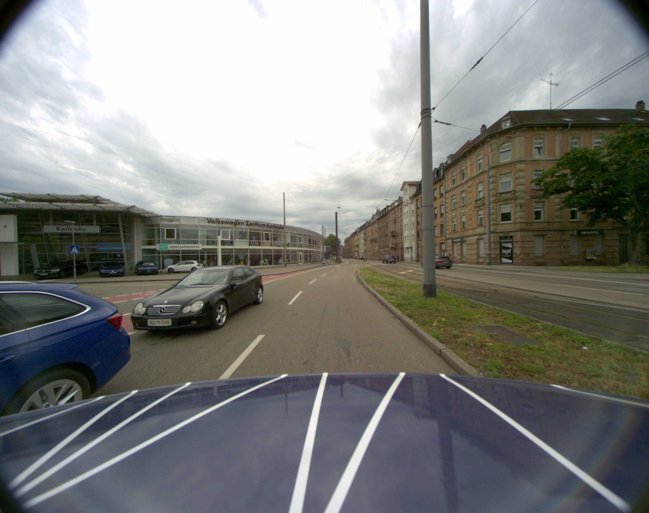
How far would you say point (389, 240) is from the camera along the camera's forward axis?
70.0 m

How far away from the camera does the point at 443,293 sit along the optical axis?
9.56 meters

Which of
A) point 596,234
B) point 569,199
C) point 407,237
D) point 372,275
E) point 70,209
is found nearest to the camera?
point 372,275

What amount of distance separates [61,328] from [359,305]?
667 cm

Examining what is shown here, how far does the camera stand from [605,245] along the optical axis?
83.2 feet

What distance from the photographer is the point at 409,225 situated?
51.9m

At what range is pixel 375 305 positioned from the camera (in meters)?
7.55

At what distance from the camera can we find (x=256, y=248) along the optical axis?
3503cm

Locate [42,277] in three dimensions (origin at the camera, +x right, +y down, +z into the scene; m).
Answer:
(-26.52, 1.70, 21.34)

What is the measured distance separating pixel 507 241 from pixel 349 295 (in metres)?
26.0

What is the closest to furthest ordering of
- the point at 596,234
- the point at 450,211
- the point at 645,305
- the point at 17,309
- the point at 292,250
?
the point at 17,309 → the point at 645,305 → the point at 596,234 → the point at 450,211 → the point at 292,250

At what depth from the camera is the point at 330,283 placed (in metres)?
14.4

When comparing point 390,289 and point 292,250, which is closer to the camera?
point 390,289

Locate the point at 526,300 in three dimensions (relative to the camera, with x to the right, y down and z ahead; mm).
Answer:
(7042, 1453, 8000)

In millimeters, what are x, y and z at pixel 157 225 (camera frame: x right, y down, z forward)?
(-21911, -4424, 29695)

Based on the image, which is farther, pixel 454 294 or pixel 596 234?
pixel 596 234

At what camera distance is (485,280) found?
14.0 metres

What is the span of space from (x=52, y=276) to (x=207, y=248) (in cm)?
1387

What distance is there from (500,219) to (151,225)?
143 ft

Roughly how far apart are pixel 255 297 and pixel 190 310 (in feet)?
9.37

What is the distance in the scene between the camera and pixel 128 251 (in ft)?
92.6

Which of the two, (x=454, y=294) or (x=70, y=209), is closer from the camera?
(x=454, y=294)

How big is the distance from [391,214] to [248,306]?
65.3 meters
